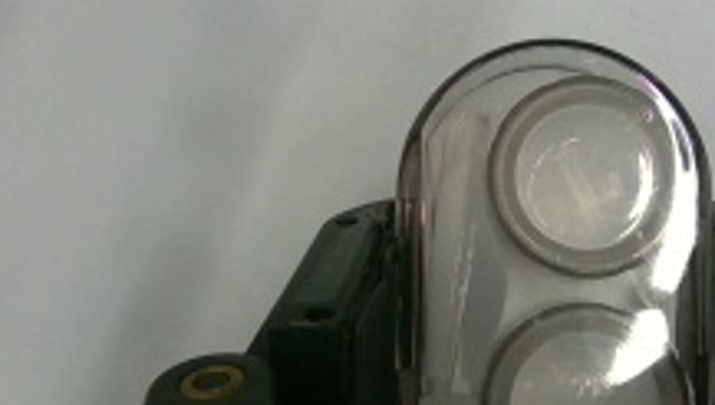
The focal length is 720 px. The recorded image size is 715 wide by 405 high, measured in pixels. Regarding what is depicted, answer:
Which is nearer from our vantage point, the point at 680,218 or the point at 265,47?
the point at 680,218

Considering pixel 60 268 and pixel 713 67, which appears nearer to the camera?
pixel 713 67

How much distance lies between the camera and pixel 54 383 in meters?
0.169

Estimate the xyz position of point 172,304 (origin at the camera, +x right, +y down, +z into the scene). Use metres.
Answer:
(-0.040, 0.023, 0.167)

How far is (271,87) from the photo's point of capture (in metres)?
0.174

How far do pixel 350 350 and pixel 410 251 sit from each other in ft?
0.055

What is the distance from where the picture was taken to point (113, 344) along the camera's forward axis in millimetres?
168

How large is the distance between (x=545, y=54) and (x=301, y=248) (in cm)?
9.0

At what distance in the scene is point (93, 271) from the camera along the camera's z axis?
17.3 centimetres

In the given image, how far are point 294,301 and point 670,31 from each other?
0.399 feet

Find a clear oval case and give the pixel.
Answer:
[555,284]

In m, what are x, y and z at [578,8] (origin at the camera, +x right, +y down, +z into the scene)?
(0.051, -0.045, 0.162)

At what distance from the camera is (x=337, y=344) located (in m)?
0.071

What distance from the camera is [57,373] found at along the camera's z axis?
0.169 m

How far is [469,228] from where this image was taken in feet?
0.262

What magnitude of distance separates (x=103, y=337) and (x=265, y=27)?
0.262 feet

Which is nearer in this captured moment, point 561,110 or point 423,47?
point 561,110

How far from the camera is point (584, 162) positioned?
0.079 metres
